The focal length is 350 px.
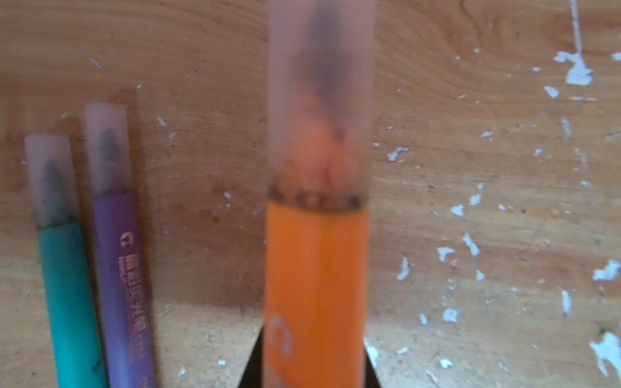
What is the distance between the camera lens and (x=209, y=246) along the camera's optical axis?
14.9 centimetres

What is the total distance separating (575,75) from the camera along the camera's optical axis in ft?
0.479

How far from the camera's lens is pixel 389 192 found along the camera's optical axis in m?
0.148

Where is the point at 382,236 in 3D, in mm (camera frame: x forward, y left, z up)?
(148, -29, -15)

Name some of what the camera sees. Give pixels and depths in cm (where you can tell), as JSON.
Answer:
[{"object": "capped green pen", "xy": [73, 327], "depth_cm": 13.8}, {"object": "cloudy cap", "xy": [322, 48]}, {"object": "capped purple pen", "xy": [125, 300], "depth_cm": 13.8}, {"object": "orange pen", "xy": [314, 305]}]

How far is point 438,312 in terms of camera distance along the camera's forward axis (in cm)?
14.9

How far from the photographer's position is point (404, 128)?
147 mm

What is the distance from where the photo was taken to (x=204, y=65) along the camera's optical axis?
146mm

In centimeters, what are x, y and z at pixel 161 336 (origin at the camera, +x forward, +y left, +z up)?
(15.1, 6.2, -5.3)

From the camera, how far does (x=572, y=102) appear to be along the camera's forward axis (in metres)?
0.146

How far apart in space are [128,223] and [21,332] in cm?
6.6

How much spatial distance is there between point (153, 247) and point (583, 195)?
7.04 inches

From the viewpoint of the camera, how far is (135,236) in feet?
0.464

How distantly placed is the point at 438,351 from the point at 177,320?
0.347 ft

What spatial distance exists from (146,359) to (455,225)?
132mm
